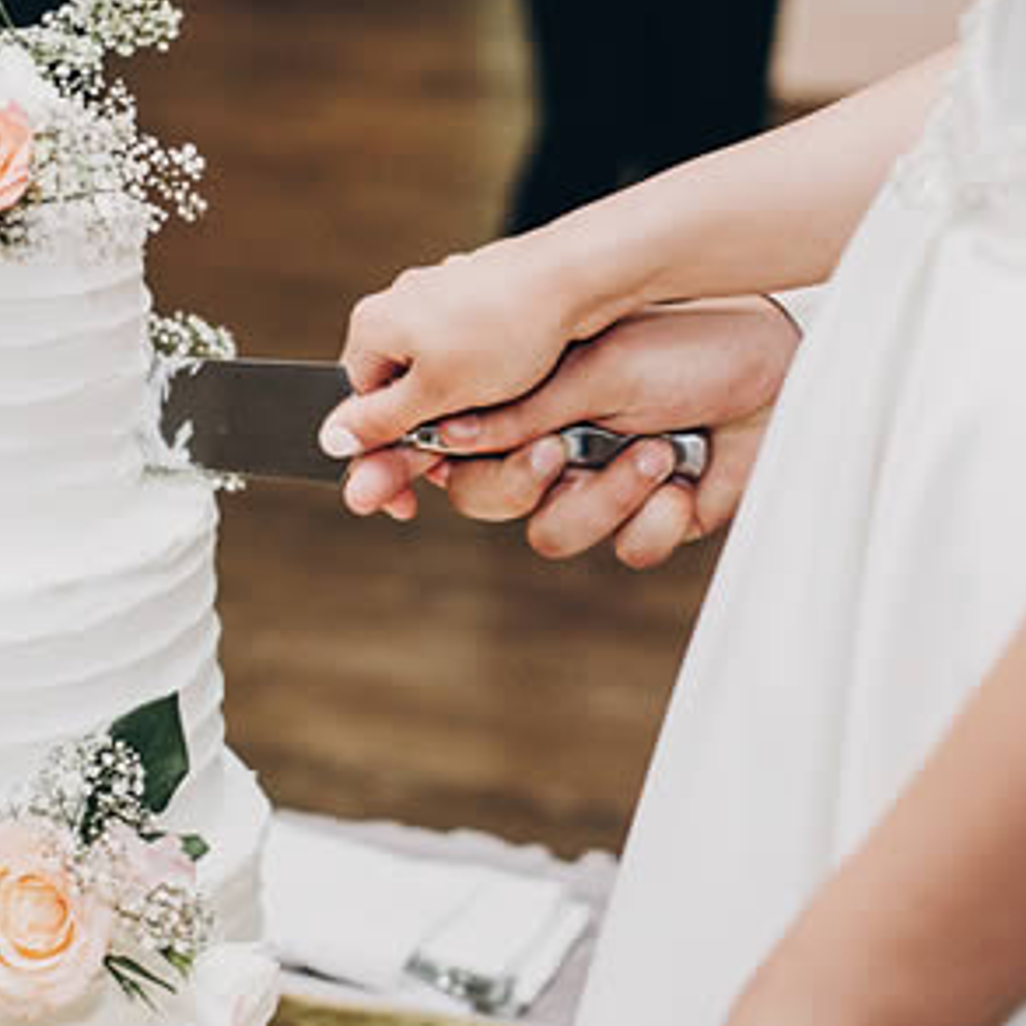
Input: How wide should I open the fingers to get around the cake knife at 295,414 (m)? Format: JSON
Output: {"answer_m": 0.04}
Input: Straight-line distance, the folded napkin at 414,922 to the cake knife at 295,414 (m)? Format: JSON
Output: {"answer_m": 0.31}
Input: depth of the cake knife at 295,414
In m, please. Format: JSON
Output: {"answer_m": 1.39}
